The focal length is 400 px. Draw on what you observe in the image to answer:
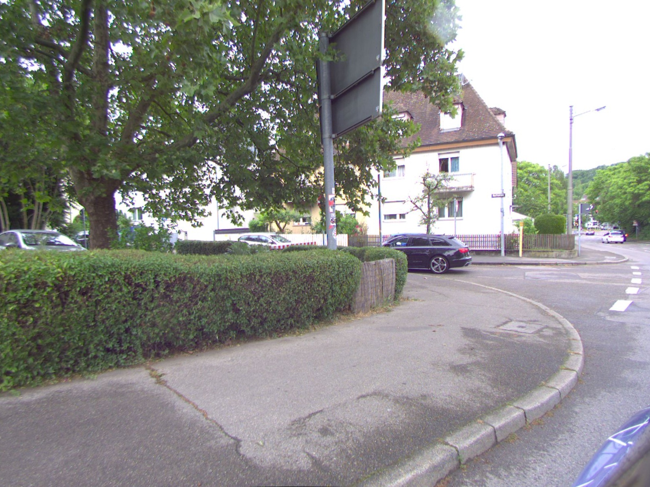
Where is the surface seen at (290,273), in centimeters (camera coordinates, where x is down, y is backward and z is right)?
(37, -514, -45)

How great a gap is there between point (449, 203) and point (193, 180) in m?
16.7

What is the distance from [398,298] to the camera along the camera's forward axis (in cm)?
840

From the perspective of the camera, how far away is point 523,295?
9554 millimetres

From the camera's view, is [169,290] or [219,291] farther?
[219,291]

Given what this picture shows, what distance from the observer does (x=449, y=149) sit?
26596 mm

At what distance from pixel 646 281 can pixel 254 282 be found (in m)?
13.7

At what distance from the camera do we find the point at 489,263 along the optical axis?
19.5 metres

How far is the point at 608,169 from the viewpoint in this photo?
82957 millimetres

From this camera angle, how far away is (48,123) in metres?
6.15

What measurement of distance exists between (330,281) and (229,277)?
170cm

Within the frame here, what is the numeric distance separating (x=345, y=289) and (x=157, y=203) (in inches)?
343

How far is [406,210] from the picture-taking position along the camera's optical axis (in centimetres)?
2799

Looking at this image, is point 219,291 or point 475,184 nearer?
point 219,291

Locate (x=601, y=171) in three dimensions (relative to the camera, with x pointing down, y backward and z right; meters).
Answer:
(-13.51, -81.91, 53.29)

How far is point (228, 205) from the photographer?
42.3 feet

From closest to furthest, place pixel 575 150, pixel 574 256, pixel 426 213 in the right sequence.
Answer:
1. pixel 574 256
2. pixel 426 213
3. pixel 575 150

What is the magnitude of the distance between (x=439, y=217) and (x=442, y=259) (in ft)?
32.9

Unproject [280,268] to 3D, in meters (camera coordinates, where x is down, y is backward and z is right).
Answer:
(0.29, -4.97, -0.55)

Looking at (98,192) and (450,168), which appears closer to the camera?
(98,192)

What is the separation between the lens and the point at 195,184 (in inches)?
464

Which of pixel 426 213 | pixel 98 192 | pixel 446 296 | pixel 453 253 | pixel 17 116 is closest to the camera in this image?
pixel 17 116

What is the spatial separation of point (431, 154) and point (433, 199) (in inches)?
111
